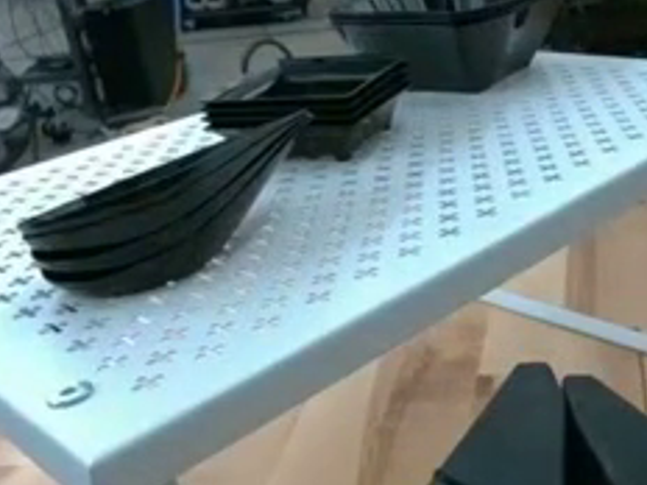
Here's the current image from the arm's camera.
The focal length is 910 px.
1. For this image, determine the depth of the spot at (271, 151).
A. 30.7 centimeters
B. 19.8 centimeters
A
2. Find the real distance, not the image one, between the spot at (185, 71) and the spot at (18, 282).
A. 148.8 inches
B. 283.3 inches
A
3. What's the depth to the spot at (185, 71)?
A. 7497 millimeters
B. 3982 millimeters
B
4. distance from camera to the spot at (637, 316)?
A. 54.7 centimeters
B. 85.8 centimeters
A
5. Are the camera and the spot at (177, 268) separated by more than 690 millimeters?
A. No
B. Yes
A
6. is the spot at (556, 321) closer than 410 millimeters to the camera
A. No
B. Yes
A
